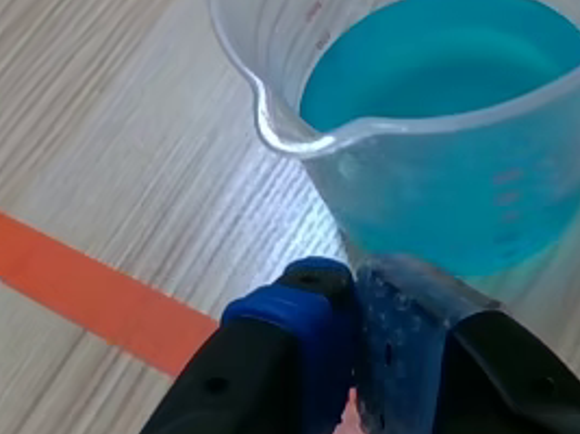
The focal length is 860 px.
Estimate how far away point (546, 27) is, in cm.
22.3
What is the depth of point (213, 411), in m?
0.086
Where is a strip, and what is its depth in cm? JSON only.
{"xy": [122, 311], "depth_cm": 25.4}
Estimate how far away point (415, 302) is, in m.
0.106
